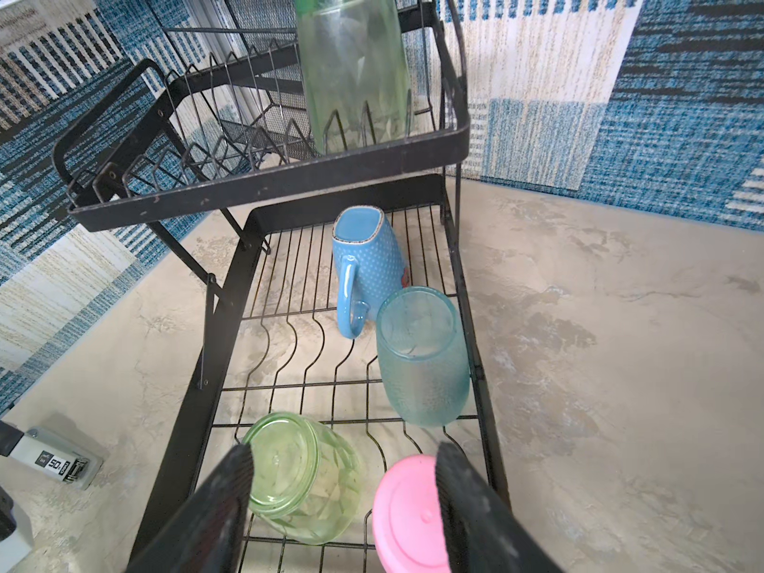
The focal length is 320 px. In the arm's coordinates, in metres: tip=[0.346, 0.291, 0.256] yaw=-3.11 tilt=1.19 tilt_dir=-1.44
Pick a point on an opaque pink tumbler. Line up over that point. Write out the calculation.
Opaque pink tumbler: at (407, 506)
Spot straight below the gripper: (396, 523)
Gap right in the image: about 0.007 m
Gap up in the image: about 0.008 m
Image right, in the arm's axes = (cos(yaw), sin(yaw)) = (cos(-3.11), sin(-3.11)) = (-1.000, -0.032)
Image up, in the arm's axes = (-sin(yaw), cos(yaw)) = (0.032, -1.000)
Move = gap right * image right + gap up * image up = 0.007 * (-1.000, -0.032) + 0.008 * (0.032, -1.000) = (-0.007, -0.008) m
Target = tip + move = (0.346, 0.291) + (-0.007, -0.008) = (0.339, 0.283) m
Length of the move = sqrt((-0.007)^2 + (-0.008)^2) = 0.011 m
Lined up to begin with (within 0.02 m)? 0.011 < 0.02, so yes
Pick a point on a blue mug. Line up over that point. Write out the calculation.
Blue mug: at (371, 267)
Spot straight below the gripper: (396, 523)
Gap right in the image: about -0.006 m
Gap up in the image: about 0.197 m
Image right, in the arm's axes = (cos(yaw), sin(yaw)) = (cos(-3.11), sin(-3.11)) = (-1.000, -0.032)
Image up, in the arm's axes = (-sin(yaw), cos(yaw)) = (0.032, -1.000)
Move = gap right * image right + gap up * image up = -0.006 * (-1.000, -0.032) + 0.197 * (0.032, -1.000) = (0.012, -0.197) m
Target = tip + move = (0.346, 0.291) + (0.012, -0.197) = (0.358, 0.094) m
Length of the move = sqrt(0.012^2 + (-0.197)^2) = 0.197 m
Lined up to begin with (within 0.02 m)? 0.197 >= 0.02, so no
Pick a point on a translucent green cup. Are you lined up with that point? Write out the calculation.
Translucent green cup: at (305, 496)
Spot straight below the gripper: (396, 523)
Gap right in the image: about -0.063 m
Gap up in the image: about 0.019 m
Image right, in the arm's axes = (cos(yaw), sin(yaw)) = (cos(-3.11), sin(-3.11)) = (-1.000, -0.032)
Image up, in the arm's axes = (-sin(yaw), cos(yaw)) = (0.032, -1.000)
Move = gap right * image right + gap up * image up = -0.063 * (-1.000, -0.032) + 0.019 * (0.032, -1.000) = (0.064, -0.017) m
Target = tip + move = (0.346, 0.291) + (0.064, -0.017) = (0.410, 0.274) m
Length of the move = sqrt(0.064^2 + (-0.017)^2) = 0.066 m
Lined up (within 0.02 m)? 0.066 >= 0.02, so no
